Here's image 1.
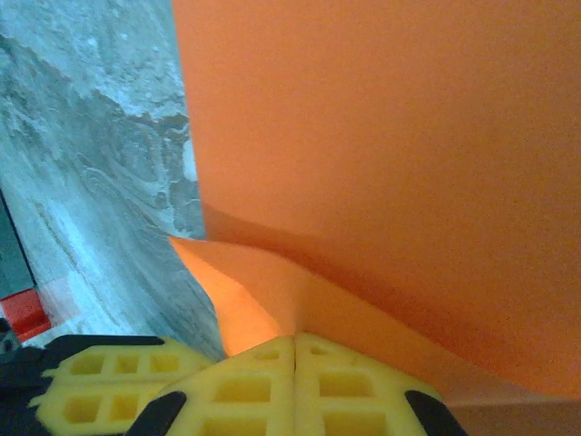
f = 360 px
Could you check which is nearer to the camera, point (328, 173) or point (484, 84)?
Point (484, 84)
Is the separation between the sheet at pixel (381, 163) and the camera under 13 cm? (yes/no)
Yes
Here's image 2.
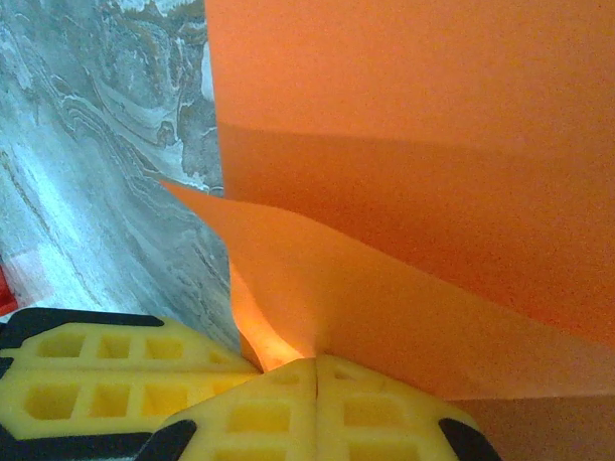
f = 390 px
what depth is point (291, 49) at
6.9 cm
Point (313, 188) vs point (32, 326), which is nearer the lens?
Point (313, 188)
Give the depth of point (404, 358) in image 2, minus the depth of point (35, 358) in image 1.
-4.5 cm
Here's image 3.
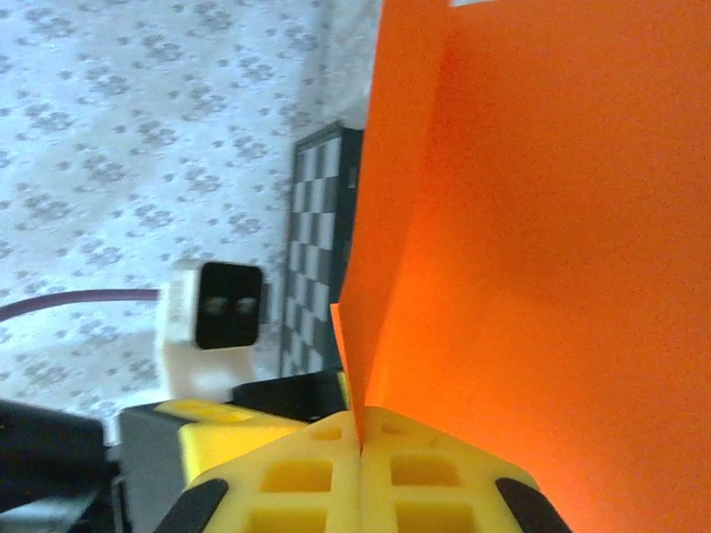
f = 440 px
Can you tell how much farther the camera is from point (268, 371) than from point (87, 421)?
48.8 cm
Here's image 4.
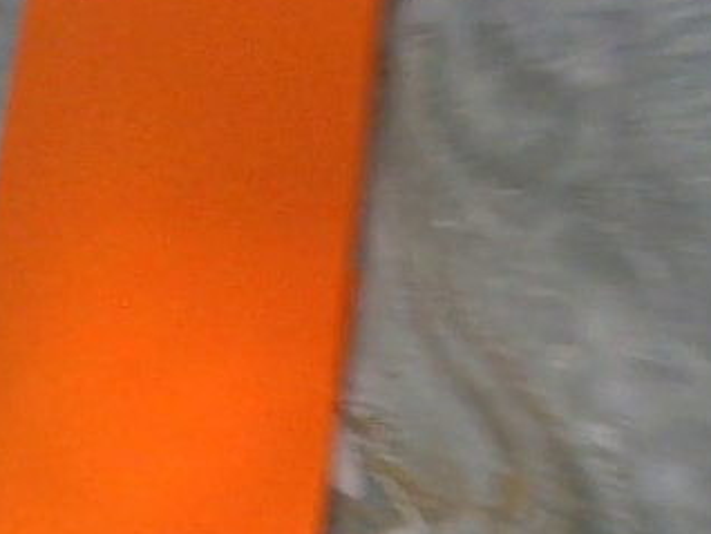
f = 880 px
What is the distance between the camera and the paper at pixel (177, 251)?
19.9 cm
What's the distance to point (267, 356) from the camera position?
18.9 cm
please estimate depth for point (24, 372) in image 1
11.3 cm
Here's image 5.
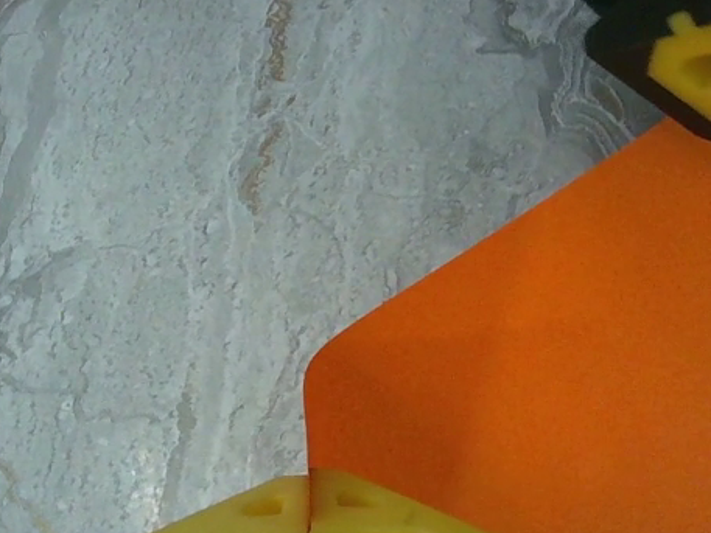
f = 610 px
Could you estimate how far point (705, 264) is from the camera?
13.8 cm
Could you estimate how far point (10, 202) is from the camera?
20.6 cm
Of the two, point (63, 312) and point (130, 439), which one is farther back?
Point (63, 312)
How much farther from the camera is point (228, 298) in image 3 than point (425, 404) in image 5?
7.1 cm
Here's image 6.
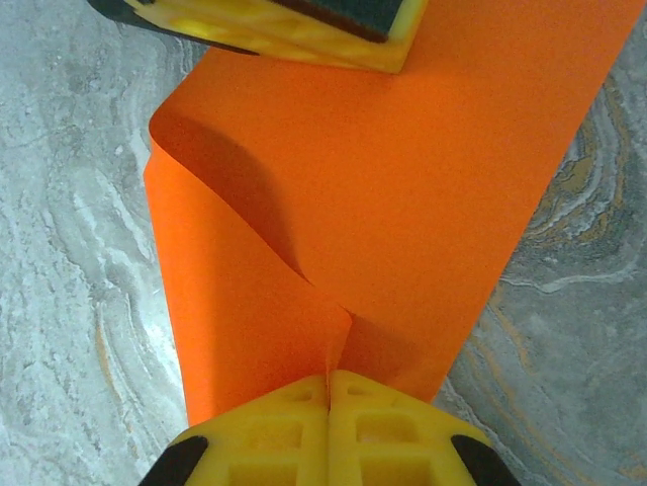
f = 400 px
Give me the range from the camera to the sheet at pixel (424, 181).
9.6 cm
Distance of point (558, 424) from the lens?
8.7 cm
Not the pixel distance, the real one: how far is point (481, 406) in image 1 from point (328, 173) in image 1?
5.4 cm
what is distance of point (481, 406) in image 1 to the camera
6.7 cm
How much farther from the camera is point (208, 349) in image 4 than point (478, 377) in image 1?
12.9 cm
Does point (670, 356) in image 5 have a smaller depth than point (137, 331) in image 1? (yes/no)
Yes
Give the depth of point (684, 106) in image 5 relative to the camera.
11.9 cm
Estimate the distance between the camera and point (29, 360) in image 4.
21.7 cm
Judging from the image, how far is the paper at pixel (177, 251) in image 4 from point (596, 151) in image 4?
9.1 cm
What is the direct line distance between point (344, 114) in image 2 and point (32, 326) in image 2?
10.0 cm
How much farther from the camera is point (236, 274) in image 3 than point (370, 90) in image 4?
3.2 cm
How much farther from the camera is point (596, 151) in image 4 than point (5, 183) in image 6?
4.2 cm
